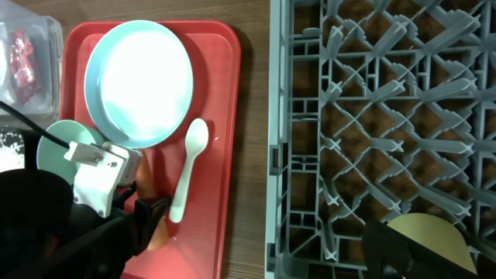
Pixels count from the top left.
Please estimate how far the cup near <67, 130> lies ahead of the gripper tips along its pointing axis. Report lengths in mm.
285 mm
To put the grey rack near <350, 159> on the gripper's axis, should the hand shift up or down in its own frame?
down
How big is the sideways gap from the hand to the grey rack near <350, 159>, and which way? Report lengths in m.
0.129 m right
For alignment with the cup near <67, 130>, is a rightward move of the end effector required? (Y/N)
N
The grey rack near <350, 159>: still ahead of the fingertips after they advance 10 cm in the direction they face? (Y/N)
Y
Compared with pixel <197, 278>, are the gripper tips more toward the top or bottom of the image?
top
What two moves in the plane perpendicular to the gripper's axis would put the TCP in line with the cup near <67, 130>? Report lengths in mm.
279 mm left / 78 mm down
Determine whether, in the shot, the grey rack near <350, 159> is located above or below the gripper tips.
above
